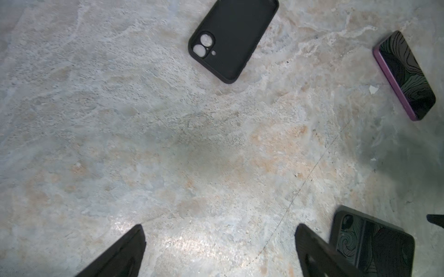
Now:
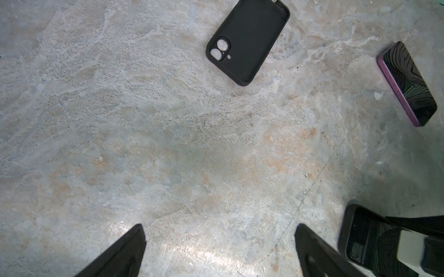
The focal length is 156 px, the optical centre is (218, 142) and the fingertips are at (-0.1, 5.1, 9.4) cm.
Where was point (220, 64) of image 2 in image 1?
[203, 61]
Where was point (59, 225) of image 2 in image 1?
[36, 234]
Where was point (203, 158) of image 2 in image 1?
[187, 160]
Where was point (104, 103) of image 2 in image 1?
[80, 106]
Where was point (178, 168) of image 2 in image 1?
[160, 172]
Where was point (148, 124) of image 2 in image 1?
[128, 127]
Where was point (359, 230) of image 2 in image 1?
[351, 230]
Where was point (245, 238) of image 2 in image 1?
[232, 241]
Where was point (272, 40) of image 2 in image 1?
[259, 33]
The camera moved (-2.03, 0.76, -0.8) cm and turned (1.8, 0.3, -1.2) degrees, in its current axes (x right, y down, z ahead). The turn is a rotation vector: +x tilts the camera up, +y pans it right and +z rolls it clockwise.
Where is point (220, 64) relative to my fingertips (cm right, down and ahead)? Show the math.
Match in image 1: (203, 61)
Lens distortion: small
Corrected for the turn = (203, 61) rotated by (-1.8, -0.3, 1.2) degrees = (204, 67)
Shift in x = 204 − 220 = -16 px
Pixels from centre = 204 − 218 = -14 px
Depth = (focal length × move right − pixels from centre × move ahead) ÷ shift = (156 × (-2.03) − (-14) × (-0.8)) ÷ (-16) = (-316.68 − 11.2) ÷ (-16) = -327.88 ÷ (-16) = 20.5 cm
Right of the camera ≈ 0.2 cm
Down from the camera ≈ -9.7 cm
Offset = (right, down, depth) − fingertips = (0.2, -9.7, 20.5) − (-0.1, 5.1, 9.4) = (0.3, -14.8, 11.1) cm
Between the fingers? no
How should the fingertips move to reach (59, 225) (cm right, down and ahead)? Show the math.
Match in image 1: (36, 234)
Lens distortion: small
Corrected for the turn = (36, 234) rotated by (-1.8, -0.3, 1.2) degrees = (29, 237)
Shift in x = 29 − 59 = -30 px
Pixels from centre = 29 − 218 = -189 px
Depth = (focal length × move right − pixels from centre × move ahead) ÷ shift = (156 × (-2.03) − (-189) × (-0.8)) ÷ (-30) = (-316.68 − 151.2) ÷ (-30) = -467.88 ÷ (-30) = 15.6 cm
Right of the camera ≈ -16.0 cm
Down from the camera ≈ 7.8 cm
Offset = (right, down, depth) − fingertips = (-16.0, 7.8, 15.6) − (-0.1, 5.1, 9.4) = (-15.9, 2.7, 6.2) cm
Between the fingers? no
